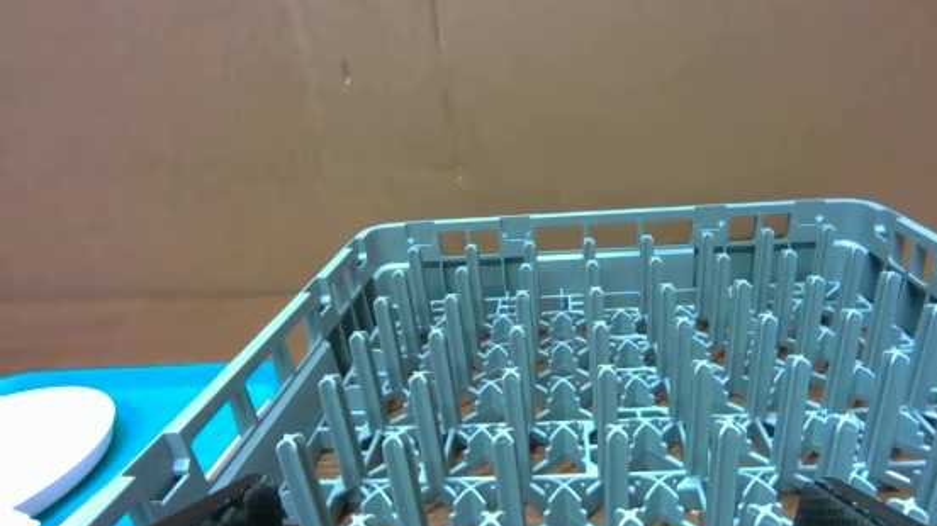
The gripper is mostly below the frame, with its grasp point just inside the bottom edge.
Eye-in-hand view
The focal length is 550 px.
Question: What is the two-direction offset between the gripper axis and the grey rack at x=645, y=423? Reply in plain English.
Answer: Aligning the claw with the grey rack at x=645, y=423 in the gripper's frame takes 6.8cm right and 14.7cm down.

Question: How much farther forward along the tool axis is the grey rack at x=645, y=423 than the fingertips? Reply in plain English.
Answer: The remaining forward travel before the fingers are even with the grey rack at x=645, y=423 is 22.1cm.

